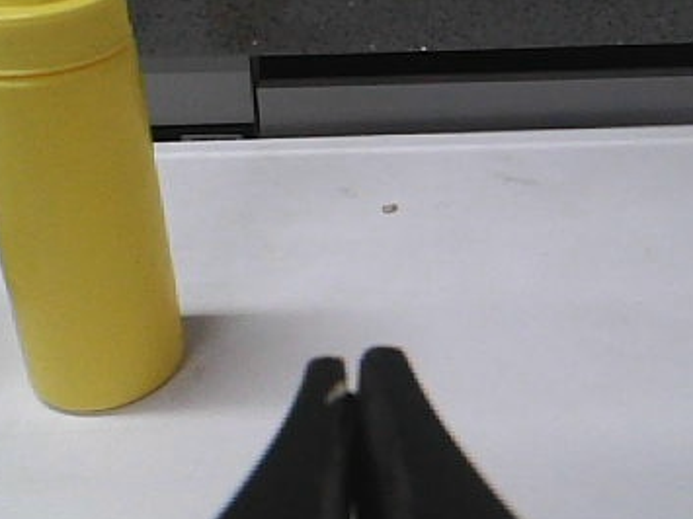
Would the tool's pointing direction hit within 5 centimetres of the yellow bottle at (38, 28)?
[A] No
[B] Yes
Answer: [A] No
